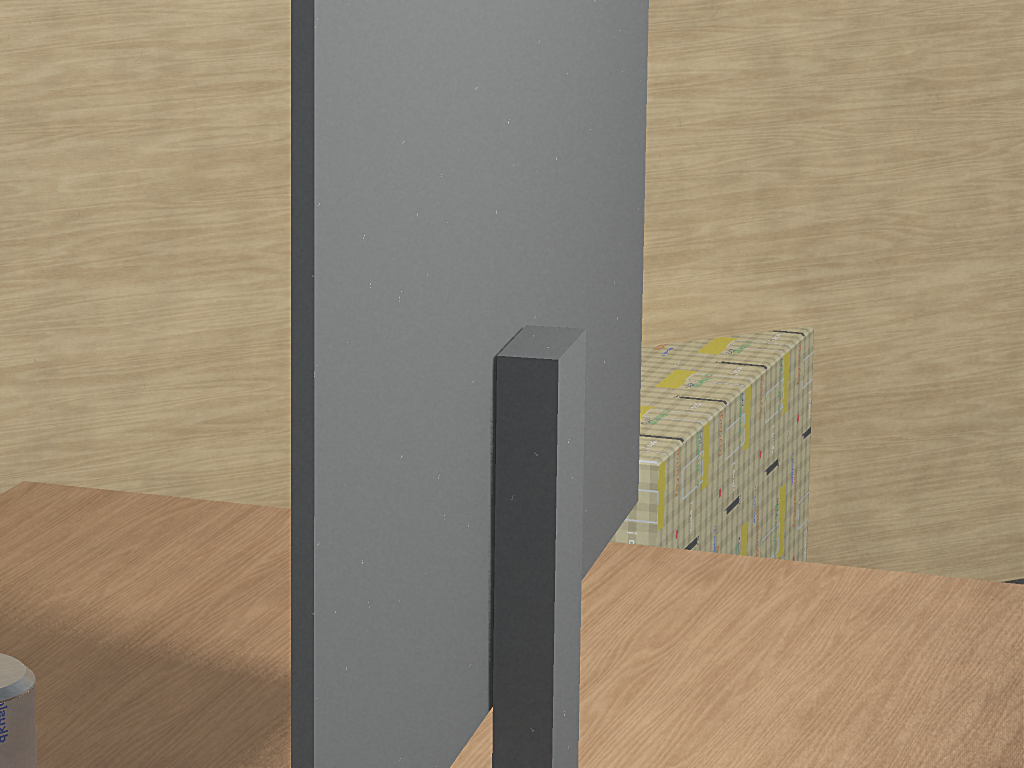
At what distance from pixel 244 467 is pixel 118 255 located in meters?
0.298

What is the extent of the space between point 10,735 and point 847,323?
3.224 metres

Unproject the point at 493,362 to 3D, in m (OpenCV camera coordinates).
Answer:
(-0.007, -0.009, 1.610)

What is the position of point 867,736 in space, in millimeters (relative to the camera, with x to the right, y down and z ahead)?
(178, 176, 2023)

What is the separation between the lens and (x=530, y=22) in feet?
5.374

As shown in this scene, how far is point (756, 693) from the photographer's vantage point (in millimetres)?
2086

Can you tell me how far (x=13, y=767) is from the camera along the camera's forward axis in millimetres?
1741

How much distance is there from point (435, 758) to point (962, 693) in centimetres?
59.8

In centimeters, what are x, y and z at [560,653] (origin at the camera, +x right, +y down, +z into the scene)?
(2.0, 11.0, 164.7)

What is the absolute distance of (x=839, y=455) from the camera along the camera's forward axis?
4.929 metres

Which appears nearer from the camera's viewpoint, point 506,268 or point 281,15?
point 506,268

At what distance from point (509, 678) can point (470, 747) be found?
0.364 metres

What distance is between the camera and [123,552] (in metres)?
2.320

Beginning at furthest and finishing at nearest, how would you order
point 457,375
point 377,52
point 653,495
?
point 653,495 > point 457,375 > point 377,52

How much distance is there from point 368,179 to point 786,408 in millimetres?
3400

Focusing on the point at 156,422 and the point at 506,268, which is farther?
the point at 156,422

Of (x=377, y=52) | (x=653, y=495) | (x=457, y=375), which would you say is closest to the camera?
(x=377, y=52)

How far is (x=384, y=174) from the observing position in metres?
1.413

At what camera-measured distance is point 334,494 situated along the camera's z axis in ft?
4.505

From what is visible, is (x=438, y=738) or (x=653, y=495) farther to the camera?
(x=653, y=495)

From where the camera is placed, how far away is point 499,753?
164.9 cm

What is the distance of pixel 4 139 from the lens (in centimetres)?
428.3

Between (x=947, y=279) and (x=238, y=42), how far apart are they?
1029 mm
